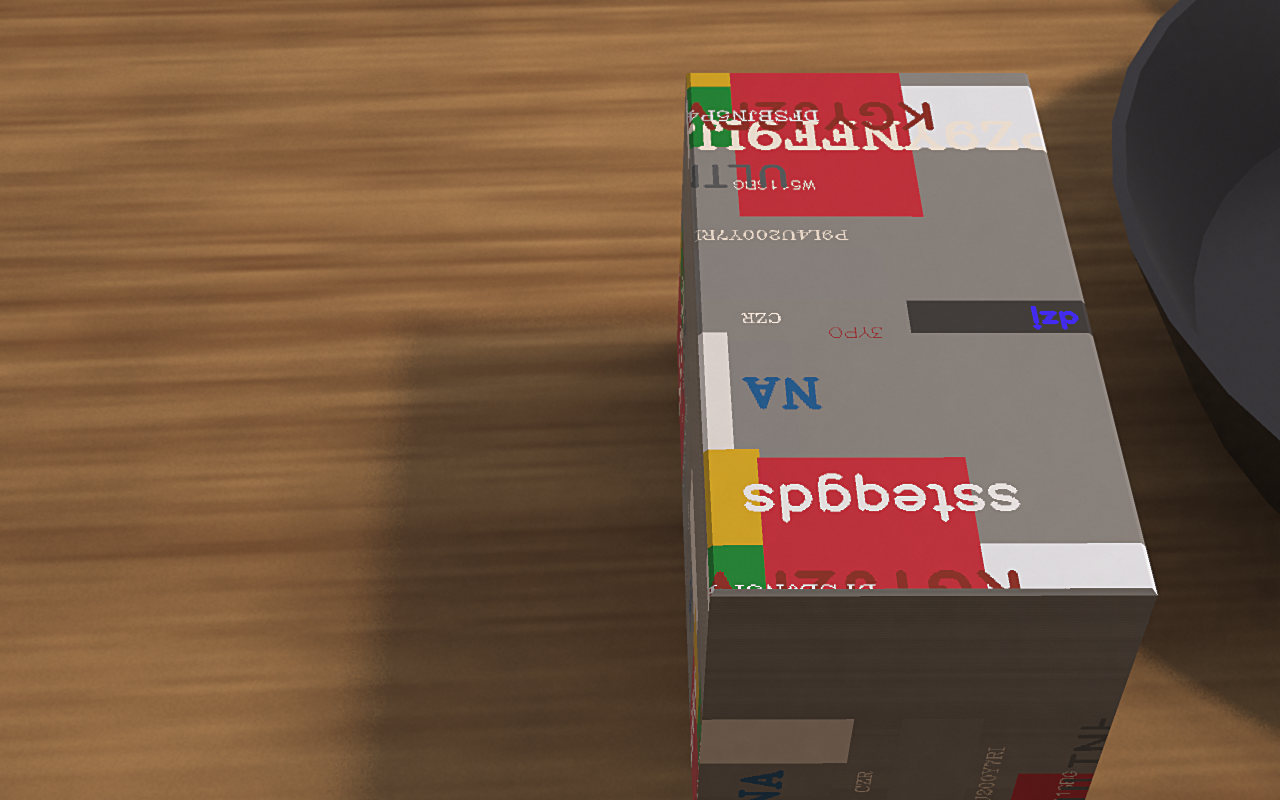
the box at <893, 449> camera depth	0.30 metres.
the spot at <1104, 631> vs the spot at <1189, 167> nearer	The spot at <1104, 631>.
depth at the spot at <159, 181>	0.46 metres.
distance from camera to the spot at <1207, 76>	0.44 metres.
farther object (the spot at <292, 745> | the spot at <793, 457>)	The spot at <292, 745>.
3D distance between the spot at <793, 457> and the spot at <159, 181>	0.23 metres.
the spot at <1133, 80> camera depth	0.42 metres.
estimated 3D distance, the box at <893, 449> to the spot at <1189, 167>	0.18 metres.
